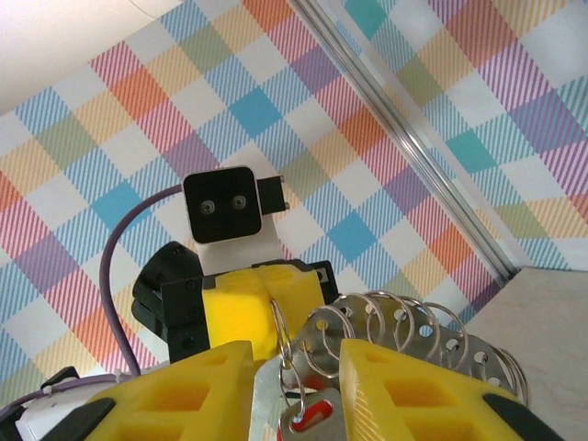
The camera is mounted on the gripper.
**Camera-to-spot at (424, 293) range?**
0.833 m from the camera.

**Is it the spot at (421, 386) or the spot at (45, 97) that's closer to the camera?**
the spot at (421, 386)

**Which one is deeper in the image, the spot at (528, 262) or the spot at (17, 401)?**
The spot at (528, 262) is deeper.

**Estimate the real-world distance between the spot at (563, 310) and the spot at (527, 319).**
That's roughly 0.060 m.

**How far is the spot at (563, 310) from where the picture was taken?**
Estimated at 0.623 m.

**How far does the spot at (527, 319) lie from the point of view of this shot?**
The spot at (527, 319) sits about 0.662 m away.

